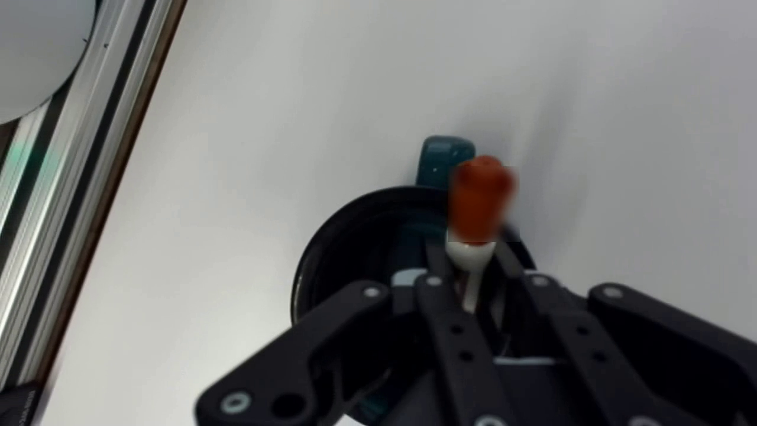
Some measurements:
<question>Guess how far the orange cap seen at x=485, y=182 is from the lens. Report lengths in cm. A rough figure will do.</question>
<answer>14cm</answer>
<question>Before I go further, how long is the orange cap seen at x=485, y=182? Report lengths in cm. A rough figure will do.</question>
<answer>3cm</answer>
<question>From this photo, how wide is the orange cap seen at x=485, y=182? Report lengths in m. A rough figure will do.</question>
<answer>0.02m</answer>
